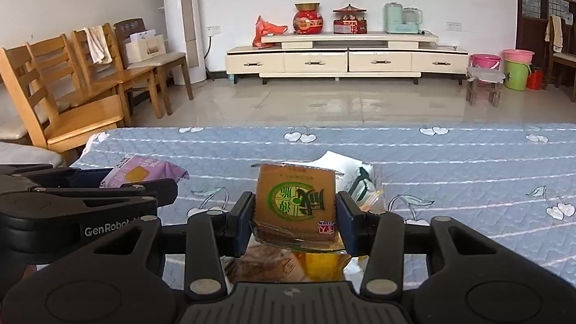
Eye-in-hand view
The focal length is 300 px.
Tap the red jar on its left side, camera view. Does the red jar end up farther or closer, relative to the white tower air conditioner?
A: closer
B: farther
B
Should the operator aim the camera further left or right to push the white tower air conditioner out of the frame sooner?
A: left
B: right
B
